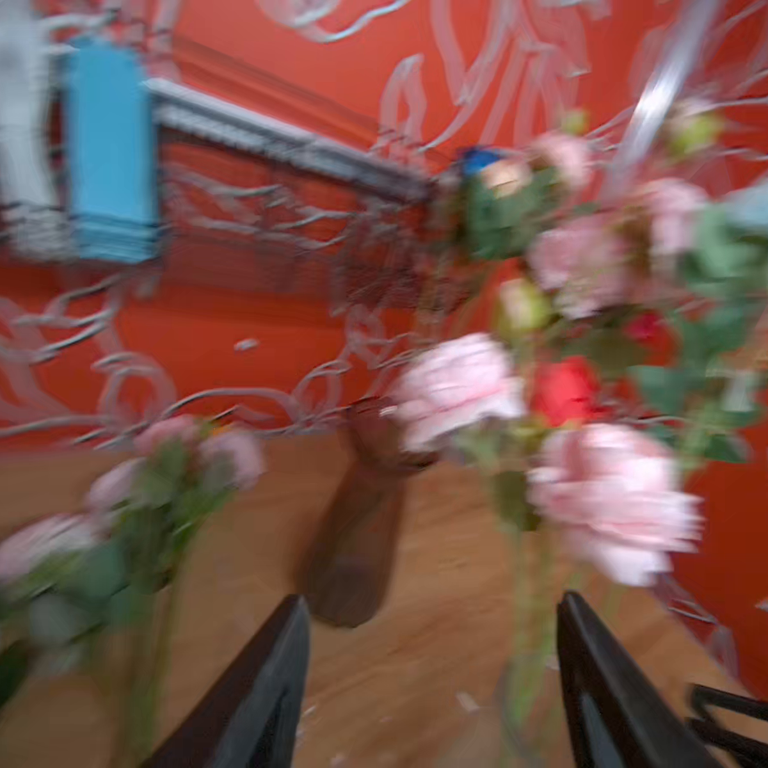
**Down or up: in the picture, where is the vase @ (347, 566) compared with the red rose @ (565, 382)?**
down

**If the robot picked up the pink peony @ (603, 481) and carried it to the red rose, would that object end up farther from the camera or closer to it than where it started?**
farther

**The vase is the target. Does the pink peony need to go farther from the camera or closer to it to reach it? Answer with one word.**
farther

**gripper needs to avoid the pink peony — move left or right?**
left

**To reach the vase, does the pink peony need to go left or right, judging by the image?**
left

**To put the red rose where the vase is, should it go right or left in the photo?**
left

